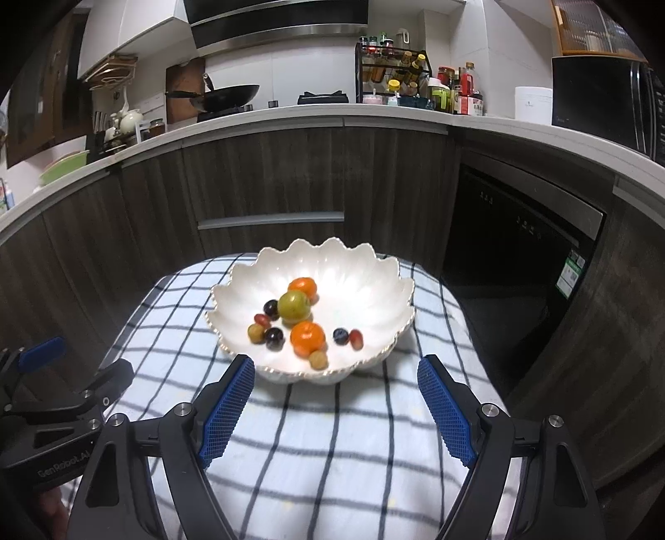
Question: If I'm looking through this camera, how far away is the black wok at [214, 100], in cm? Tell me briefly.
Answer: It's roughly 77.8 centimeters from the lens.

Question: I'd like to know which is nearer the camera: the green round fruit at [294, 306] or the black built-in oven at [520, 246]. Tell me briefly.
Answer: The green round fruit is closer.

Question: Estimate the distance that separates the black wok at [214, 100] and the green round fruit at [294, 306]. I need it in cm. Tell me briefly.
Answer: roughly 102.4 centimeters

